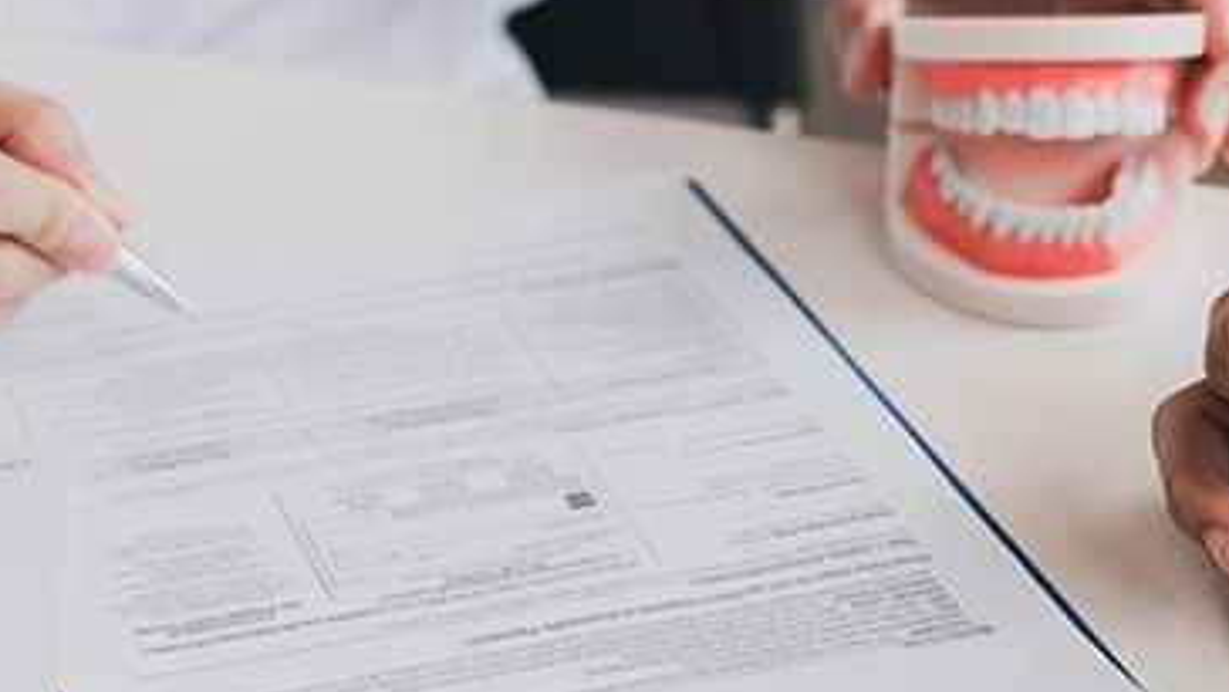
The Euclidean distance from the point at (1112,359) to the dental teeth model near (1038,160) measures 6.0 centimeters.
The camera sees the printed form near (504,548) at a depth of 108.9 centimeters.
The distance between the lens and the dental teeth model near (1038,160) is 120.6 centimeters.
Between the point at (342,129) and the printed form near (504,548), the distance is 23.0 centimeters.
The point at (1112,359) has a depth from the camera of 117.5 centimeters.
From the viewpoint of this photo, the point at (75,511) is 110.7 centimeters away.
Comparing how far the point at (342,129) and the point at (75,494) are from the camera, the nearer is the point at (75,494).
